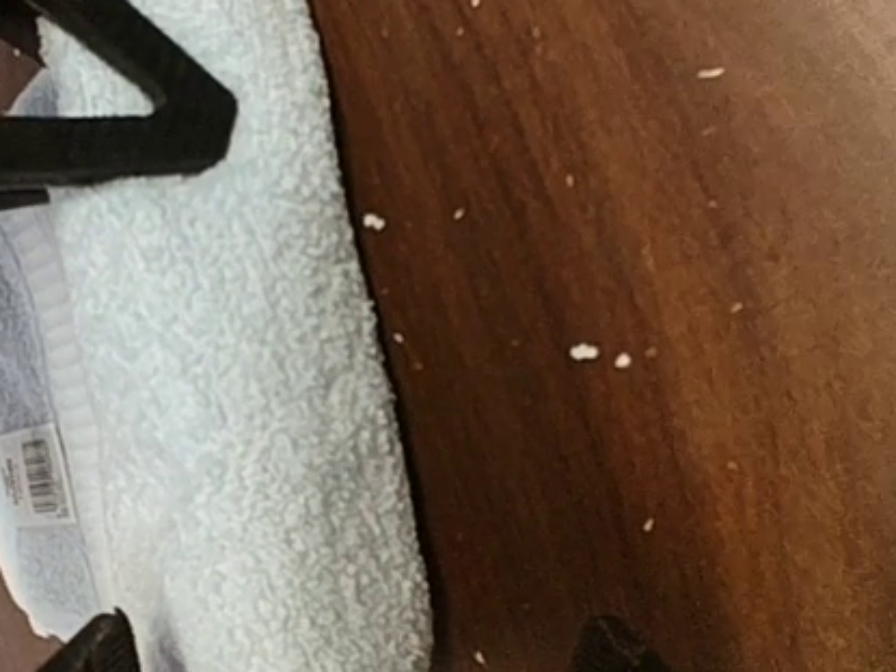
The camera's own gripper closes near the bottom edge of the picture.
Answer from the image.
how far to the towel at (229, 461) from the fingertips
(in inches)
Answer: Roughly 1.5 inches.
